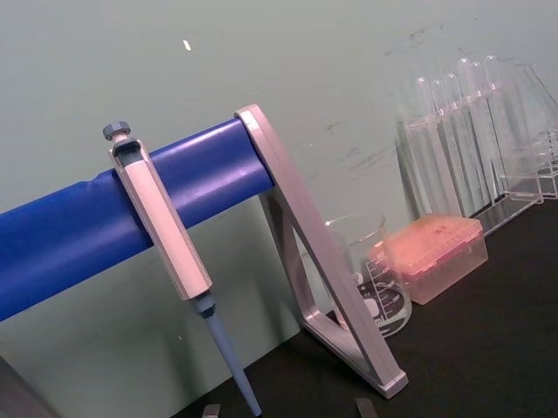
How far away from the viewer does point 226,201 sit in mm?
284

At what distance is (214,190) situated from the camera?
281 millimetres

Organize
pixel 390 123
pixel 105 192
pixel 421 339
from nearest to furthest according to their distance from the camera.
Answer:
pixel 105 192 → pixel 421 339 → pixel 390 123

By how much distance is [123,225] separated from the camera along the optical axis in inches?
10.17

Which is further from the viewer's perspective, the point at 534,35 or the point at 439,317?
the point at 534,35

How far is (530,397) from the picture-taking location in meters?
0.257

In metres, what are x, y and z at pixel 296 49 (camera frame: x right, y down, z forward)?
(0.021, -0.213, 0.471)

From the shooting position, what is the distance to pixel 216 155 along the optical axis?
28.4 centimetres

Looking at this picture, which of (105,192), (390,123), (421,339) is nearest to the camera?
(105,192)

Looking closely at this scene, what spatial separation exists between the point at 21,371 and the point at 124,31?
0.400 meters

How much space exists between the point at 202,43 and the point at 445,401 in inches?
18.07

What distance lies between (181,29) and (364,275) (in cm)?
36.4

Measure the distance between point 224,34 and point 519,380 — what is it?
1.554ft

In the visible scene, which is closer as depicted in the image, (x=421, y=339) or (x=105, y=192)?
(x=105, y=192)

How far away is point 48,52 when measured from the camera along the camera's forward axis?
0.375 m

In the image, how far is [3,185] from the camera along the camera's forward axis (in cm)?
36.9

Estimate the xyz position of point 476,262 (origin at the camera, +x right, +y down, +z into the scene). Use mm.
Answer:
(253, 76, 440)

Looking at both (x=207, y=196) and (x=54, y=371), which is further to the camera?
(x=54, y=371)

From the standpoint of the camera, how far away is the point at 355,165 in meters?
0.519

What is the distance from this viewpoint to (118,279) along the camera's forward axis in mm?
405

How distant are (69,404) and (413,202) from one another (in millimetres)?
544

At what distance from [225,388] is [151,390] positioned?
9.3 centimetres

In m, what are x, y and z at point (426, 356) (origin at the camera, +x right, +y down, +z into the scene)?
(0.146, 0.153, 0.341)
